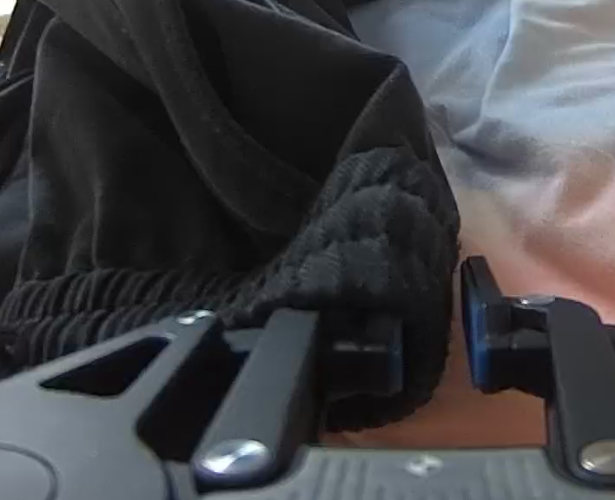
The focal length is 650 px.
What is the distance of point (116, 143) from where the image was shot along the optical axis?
0.214m

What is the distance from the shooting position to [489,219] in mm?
215

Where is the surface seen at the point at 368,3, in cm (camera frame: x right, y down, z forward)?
(3.3, -13.8, 34.7)

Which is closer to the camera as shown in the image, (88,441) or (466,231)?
(88,441)

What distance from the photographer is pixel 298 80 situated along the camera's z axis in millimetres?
180

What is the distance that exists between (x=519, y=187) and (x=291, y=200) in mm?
84

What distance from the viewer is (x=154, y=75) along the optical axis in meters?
0.184

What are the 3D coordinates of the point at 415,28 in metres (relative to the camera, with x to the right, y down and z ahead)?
(0.054, -0.113, 0.315)

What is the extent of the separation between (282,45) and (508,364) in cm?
11.6

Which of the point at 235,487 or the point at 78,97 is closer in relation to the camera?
the point at 235,487

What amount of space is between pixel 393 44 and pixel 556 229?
0.511 feet

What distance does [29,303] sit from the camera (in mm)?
204

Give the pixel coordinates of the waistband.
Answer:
[380,265]

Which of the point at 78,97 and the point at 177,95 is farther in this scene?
the point at 78,97

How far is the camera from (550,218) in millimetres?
199

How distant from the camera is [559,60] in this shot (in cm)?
25.0

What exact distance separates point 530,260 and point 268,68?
100 millimetres

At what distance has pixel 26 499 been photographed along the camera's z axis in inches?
2.22
